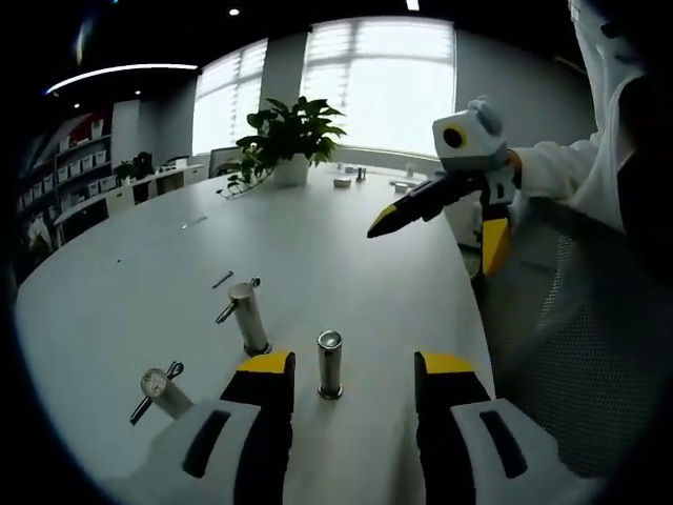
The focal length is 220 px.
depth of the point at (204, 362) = 14.6 cm
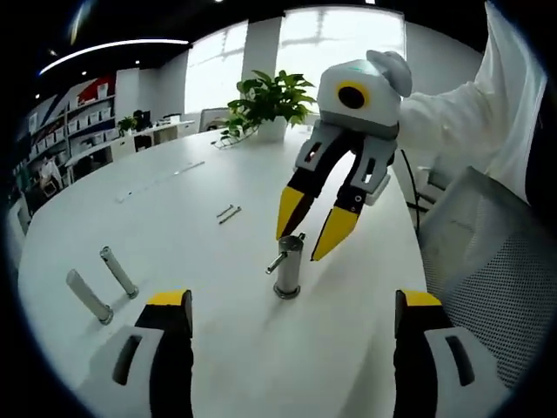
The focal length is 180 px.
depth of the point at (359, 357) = 11.5 cm
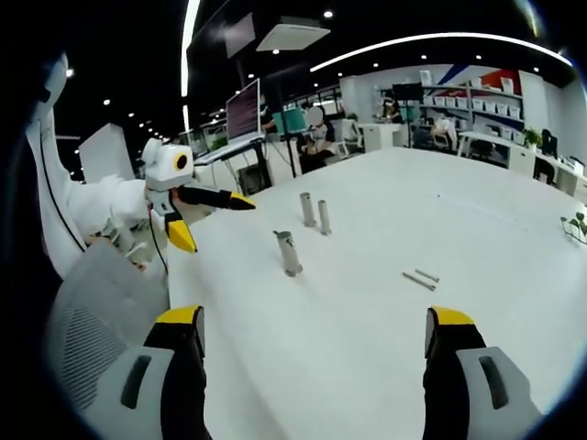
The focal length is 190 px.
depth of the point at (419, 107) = 380.4 cm
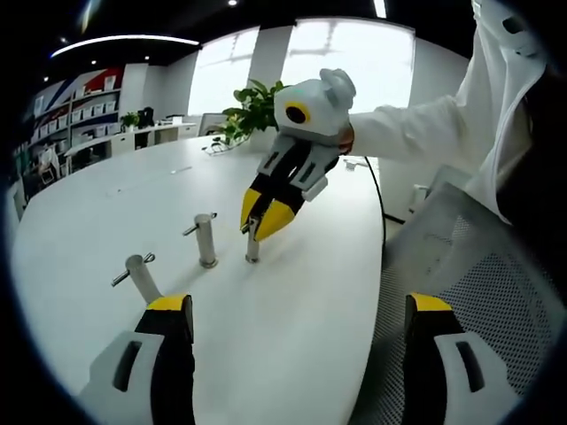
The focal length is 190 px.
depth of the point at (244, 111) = 72.1 cm
